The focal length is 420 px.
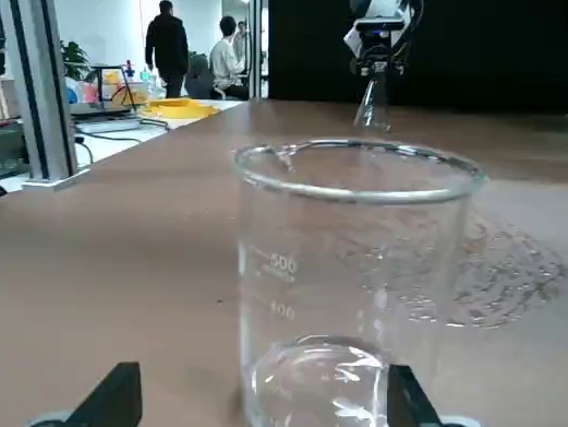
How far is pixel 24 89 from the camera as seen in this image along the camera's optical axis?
0.478 m

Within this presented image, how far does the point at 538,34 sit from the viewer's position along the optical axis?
1.442 meters

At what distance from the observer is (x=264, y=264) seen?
0.580ft

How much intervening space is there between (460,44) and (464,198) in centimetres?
151.4

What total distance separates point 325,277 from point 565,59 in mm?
1696

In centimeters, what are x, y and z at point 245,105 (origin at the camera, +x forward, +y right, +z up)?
(142.9, -12.7, 35.8)

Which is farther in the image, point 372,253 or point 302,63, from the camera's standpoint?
point 302,63

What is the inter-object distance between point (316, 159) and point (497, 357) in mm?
153

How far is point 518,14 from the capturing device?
1.431 metres

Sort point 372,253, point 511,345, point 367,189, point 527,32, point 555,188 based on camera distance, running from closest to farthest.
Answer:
1. point 372,253
2. point 367,189
3. point 511,345
4. point 555,188
5. point 527,32

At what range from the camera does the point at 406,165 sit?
23.5 cm

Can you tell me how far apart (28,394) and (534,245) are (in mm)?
408

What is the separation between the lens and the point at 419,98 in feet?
5.107

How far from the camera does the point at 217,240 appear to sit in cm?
38.2

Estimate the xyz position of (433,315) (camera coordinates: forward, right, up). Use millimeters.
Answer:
(183, 66, -45)

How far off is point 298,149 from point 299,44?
145.3 cm

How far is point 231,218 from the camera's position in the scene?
1.424ft

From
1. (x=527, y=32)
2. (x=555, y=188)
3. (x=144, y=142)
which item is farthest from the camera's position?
(x=527, y=32)

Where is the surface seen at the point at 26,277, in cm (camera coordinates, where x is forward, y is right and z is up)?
(30.9, -18.9, -4.8)

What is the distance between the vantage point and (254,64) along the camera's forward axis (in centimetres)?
159.3

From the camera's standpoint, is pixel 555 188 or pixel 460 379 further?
pixel 555 188

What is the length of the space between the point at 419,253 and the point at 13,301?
26.1 centimetres
